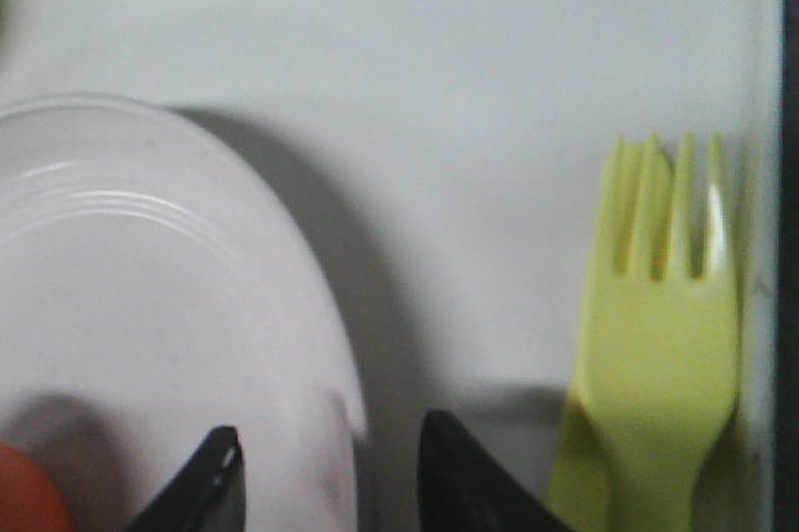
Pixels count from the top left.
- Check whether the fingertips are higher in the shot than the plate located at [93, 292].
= no
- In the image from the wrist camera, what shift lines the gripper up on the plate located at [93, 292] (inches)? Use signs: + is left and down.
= 2.4, -0.2
